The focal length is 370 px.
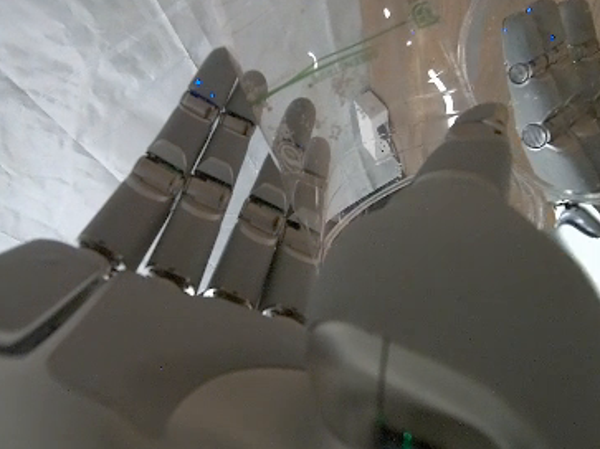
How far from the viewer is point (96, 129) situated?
22.70 inches

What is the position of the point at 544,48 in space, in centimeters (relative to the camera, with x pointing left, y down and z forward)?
(-12.2, -8.3, 20.2)

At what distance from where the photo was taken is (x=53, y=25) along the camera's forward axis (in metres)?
0.451

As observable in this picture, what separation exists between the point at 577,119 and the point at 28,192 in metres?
0.733

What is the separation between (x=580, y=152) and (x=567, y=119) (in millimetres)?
17

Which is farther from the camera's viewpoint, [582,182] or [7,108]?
[7,108]

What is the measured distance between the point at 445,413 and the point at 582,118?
0.705 feet

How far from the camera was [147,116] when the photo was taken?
605 mm

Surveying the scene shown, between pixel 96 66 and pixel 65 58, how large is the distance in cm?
4.3

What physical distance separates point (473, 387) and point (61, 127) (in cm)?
66.6

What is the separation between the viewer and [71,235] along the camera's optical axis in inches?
27.53

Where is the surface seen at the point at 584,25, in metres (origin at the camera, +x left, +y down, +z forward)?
(-0.145, -0.096, 0.209)

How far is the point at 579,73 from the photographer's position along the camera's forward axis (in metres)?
0.209

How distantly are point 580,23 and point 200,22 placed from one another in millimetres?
490

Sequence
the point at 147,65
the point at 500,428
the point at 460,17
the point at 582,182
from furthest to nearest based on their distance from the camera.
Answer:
the point at 147,65
the point at 460,17
the point at 582,182
the point at 500,428

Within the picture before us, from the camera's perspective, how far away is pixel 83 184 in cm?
63.5

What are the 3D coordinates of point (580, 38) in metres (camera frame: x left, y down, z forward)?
(-0.143, -0.089, 0.209)

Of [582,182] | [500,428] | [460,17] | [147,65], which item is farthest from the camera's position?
[147,65]

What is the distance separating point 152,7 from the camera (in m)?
0.497

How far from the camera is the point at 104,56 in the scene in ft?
1.667

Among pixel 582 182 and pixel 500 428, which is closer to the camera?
pixel 500 428

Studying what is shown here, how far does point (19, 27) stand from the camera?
17.04 inches
